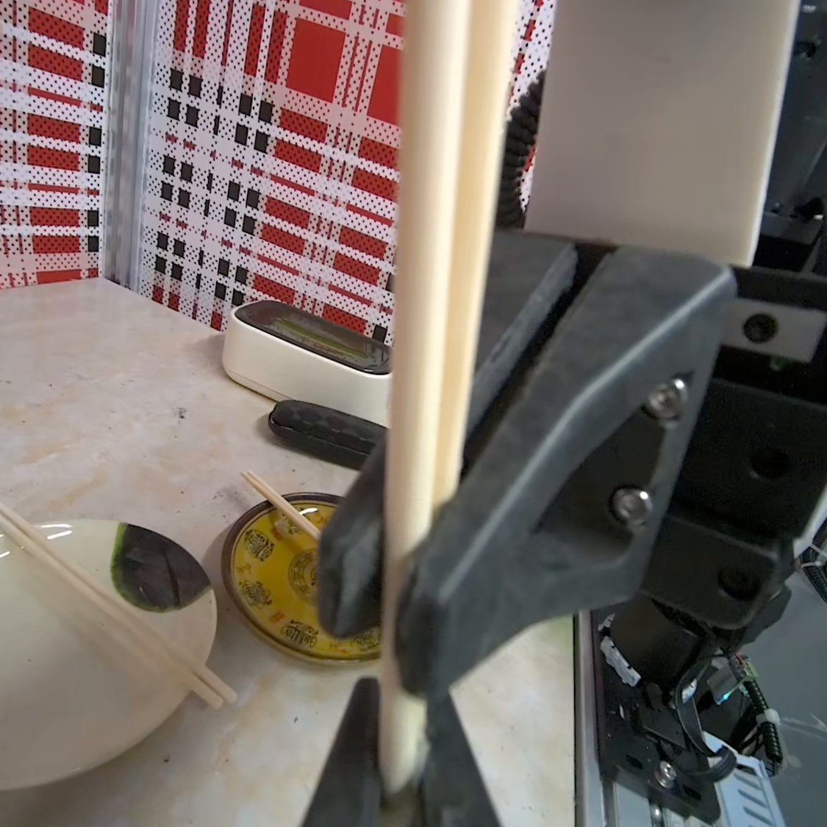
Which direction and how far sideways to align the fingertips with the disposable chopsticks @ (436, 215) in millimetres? 4 mm to the right
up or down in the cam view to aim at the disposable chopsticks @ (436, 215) up
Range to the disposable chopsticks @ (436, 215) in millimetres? 46 mm
